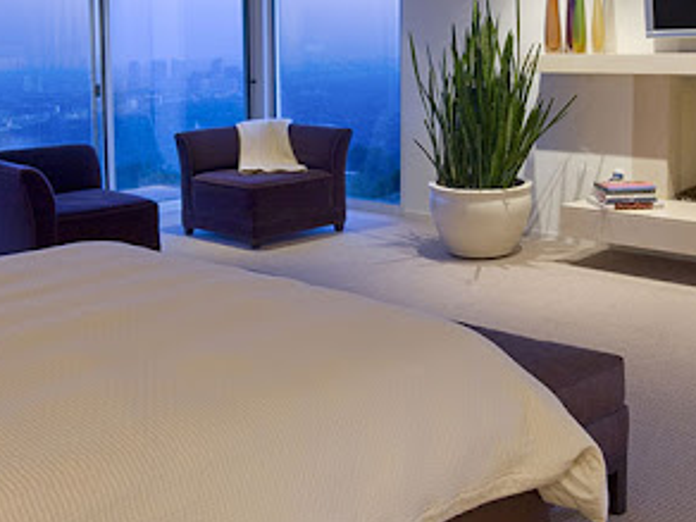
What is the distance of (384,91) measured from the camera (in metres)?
7.95

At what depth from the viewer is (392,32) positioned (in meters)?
7.79

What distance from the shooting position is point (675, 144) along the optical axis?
20.3 ft

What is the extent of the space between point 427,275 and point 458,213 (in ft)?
1.57

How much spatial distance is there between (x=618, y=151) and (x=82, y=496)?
512cm

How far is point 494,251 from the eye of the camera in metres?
6.32

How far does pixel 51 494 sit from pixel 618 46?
5.27 m

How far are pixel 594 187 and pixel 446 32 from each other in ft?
5.33

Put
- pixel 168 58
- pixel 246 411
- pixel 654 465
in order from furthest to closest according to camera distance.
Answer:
pixel 168 58, pixel 654 465, pixel 246 411

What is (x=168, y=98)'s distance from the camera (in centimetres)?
844

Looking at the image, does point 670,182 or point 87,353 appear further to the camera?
point 670,182

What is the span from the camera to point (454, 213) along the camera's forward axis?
20.5ft

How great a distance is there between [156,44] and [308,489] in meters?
6.68

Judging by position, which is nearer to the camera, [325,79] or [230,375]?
[230,375]

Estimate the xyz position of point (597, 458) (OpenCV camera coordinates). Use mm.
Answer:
(561, 444, 2560)

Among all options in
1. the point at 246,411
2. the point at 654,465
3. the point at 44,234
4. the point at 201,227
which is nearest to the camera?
the point at 246,411

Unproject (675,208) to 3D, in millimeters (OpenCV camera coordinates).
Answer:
(1721, -278, 5911)

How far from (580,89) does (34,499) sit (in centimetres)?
535

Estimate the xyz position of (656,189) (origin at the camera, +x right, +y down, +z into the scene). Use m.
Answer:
(1.70, -0.40, 6.19)

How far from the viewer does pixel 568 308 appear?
524cm

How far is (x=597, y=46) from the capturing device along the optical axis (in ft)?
21.1

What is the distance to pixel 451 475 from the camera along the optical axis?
230 cm

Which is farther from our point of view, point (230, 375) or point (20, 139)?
point (20, 139)
